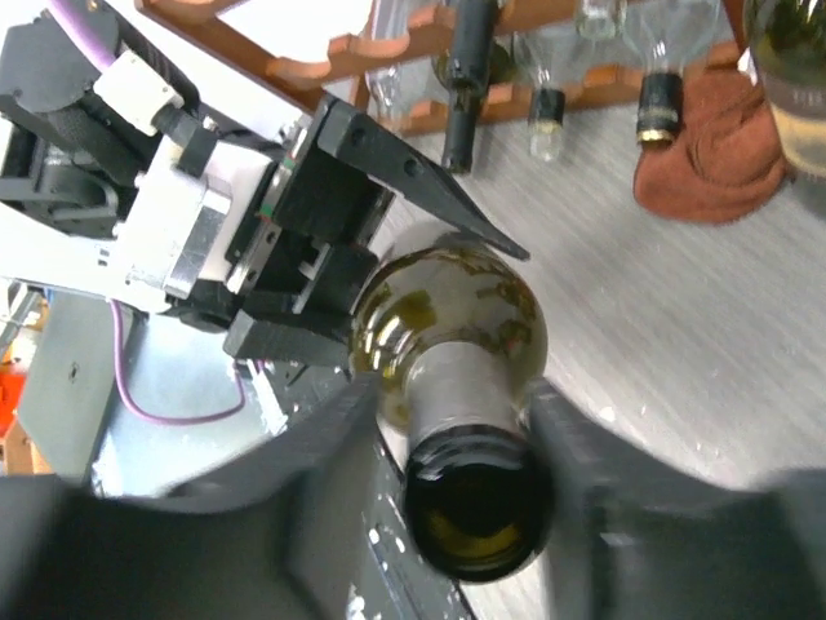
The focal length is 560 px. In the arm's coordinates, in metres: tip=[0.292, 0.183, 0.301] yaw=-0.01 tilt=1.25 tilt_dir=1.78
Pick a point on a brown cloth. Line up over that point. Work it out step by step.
Brown cloth: pixel (707, 180)
Where the gripper would land: (449, 384)
Error right in the picture: about 0.042 m
Error up in the picture: about 0.177 m
Picture right, in the arm's axes = (cos(yaw), sin(yaw)) = (cos(-0.01), sin(-0.01)) = (1.000, -0.010)
Picture up, in the arm's axes = (-sin(yaw), cos(yaw)) = (0.010, 1.000)
Move = error right * picture right + error up * picture up = 0.042 * (1.000, -0.010) + 0.177 * (0.010, 1.000) = (0.044, 0.177) m
New position = tip + move = (0.292, 0.183) + (0.044, 0.177) = (0.336, 0.360) m
Distance to move = sqrt(0.044^2 + 0.177^2) = 0.182 m
Lined up before the move (within 0.02 m)? 0.182 >= 0.02, so no
